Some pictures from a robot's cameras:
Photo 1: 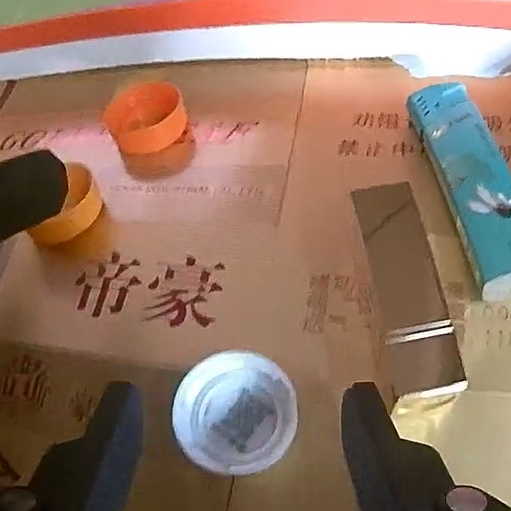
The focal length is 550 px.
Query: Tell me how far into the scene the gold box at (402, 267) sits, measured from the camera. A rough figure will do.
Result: 134 mm
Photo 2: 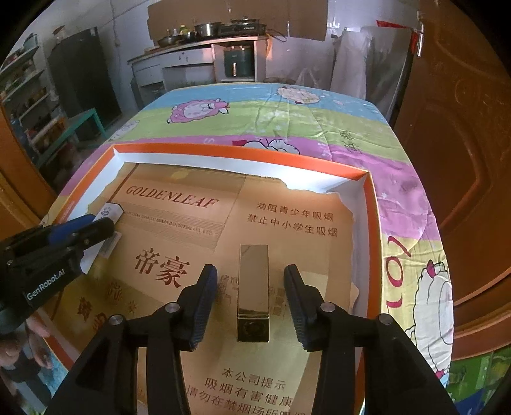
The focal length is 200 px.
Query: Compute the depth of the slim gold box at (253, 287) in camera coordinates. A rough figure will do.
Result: 108 mm
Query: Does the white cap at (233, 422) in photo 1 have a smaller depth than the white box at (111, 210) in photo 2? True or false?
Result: true
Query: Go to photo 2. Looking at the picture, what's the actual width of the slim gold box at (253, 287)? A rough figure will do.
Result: 18 mm
